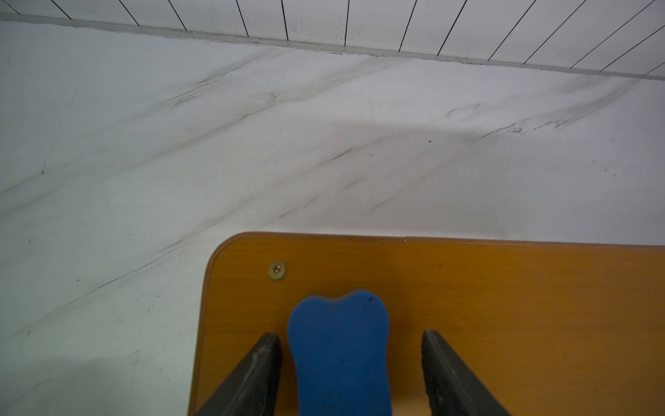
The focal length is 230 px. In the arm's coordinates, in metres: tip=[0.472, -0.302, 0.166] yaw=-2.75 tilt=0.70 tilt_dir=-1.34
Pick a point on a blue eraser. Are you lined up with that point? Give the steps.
Blue eraser: pixel (338, 317)
Spot straight below the gripper: (344, 341)
Offset right in the picture: about -0.004 m
Offset up in the picture: about 0.011 m
Picture right, in the arm's axes = (cos(yaw), sin(yaw)) = (cos(-2.75), sin(-2.75)) = (-0.924, -0.382)
Picture up, in the arm's axes = (-sin(yaw), cos(yaw)) = (0.382, -0.924)
Move = offset right * picture right + offset up * picture up = -0.004 * (-0.924, -0.382) + 0.011 * (0.382, -0.924) = (0.008, -0.009) m
Target = tip + move = (0.472, -0.302) + (0.008, -0.009) = (0.480, -0.311) m
Distance to move = sqrt(0.008^2 + (-0.009)^2) = 0.012 m
Lined up (within 0.02 m)? 0.012 < 0.02, so yes
